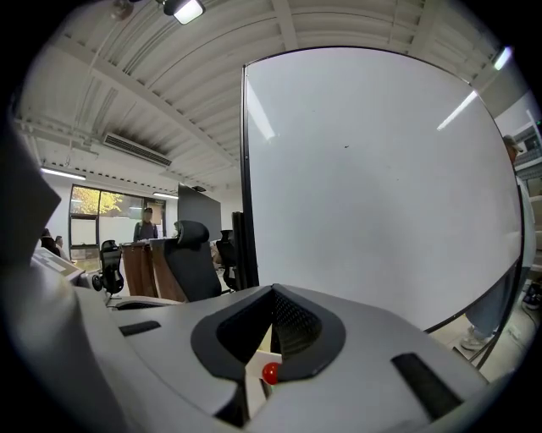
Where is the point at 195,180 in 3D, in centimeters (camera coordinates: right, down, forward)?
(-300.5, -137.5, 450.6)

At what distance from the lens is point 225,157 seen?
3522 millimetres

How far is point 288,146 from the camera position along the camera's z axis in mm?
237

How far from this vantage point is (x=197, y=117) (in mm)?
2178

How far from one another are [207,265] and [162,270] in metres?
0.97

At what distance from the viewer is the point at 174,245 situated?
25.04 inches

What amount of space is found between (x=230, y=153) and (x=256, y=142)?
12.902 feet

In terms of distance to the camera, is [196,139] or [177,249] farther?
[196,139]

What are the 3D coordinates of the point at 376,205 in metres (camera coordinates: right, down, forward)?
(0.183, -0.017, 0.187)

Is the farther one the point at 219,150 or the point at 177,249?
the point at 219,150

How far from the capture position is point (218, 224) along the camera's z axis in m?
2.34

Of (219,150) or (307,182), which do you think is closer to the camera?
(307,182)

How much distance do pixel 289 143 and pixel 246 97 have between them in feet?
0.70

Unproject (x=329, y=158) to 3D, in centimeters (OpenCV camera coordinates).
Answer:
(10.7, -10.5, 21.3)

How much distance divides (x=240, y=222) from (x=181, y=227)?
0.68m

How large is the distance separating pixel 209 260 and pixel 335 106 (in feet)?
3.64

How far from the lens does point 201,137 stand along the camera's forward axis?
2633mm

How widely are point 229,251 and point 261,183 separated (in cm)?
171.4

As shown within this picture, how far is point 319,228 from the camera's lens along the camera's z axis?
216mm

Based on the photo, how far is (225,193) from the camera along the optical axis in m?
4.69

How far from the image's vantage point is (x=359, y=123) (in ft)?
0.64

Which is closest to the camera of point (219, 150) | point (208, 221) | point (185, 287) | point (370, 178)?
point (370, 178)

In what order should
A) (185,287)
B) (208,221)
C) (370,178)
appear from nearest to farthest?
(370,178), (185,287), (208,221)
